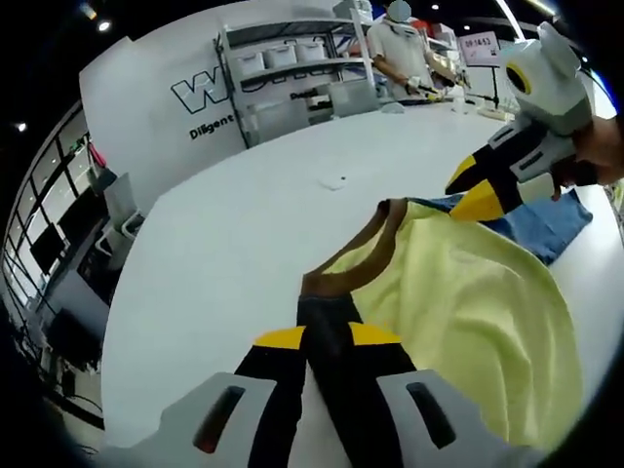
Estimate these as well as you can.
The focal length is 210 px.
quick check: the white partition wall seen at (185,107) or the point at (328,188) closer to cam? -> The point at (328,188)
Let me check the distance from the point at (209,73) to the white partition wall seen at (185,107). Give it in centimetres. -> Around 47.9 centimeters
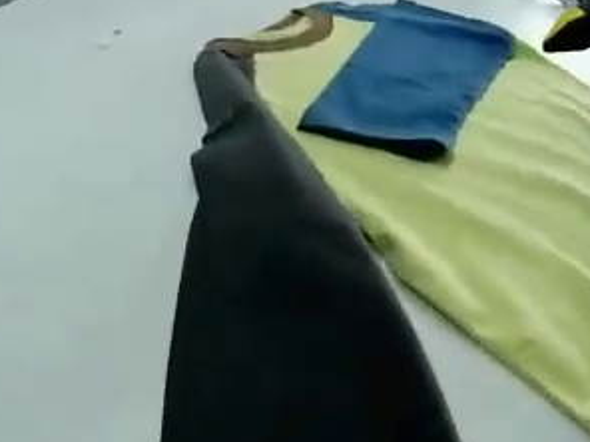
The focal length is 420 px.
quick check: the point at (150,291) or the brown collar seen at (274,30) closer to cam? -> The point at (150,291)
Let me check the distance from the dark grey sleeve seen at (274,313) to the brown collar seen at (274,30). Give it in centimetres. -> Around 29.0 centimeters
